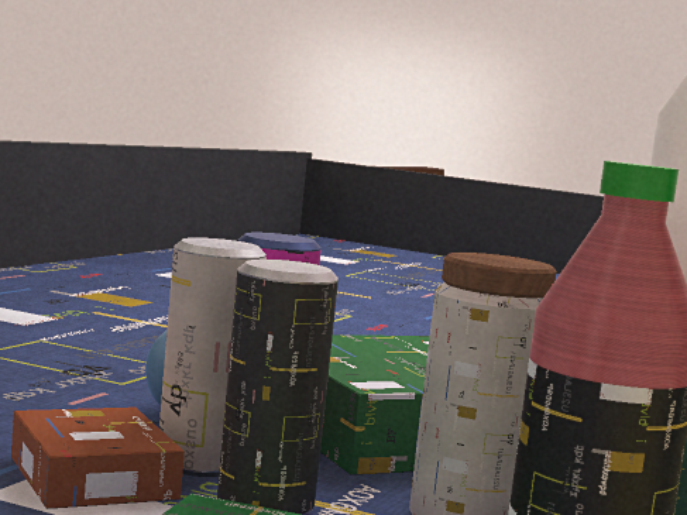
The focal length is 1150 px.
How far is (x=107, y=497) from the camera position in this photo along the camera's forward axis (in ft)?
1.981

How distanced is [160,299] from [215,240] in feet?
1.860

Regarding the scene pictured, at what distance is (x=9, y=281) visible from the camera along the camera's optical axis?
1250 mm

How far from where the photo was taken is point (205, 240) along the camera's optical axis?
26.68 inches

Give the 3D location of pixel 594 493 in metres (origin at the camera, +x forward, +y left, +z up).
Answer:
(0.442, -0.098, -0.092)

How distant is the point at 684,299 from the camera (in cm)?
44.8

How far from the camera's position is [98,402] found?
80.3 centimetres

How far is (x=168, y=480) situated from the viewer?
0.618m

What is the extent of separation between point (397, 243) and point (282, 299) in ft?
4.587

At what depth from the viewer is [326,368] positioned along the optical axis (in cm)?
60.4

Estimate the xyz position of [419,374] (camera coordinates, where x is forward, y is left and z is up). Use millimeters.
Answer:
(760, -51, -78)

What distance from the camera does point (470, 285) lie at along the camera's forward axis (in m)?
0.586

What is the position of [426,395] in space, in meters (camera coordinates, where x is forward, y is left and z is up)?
(0.610, -0.044, -0.074)

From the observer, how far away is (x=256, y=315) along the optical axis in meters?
0.586
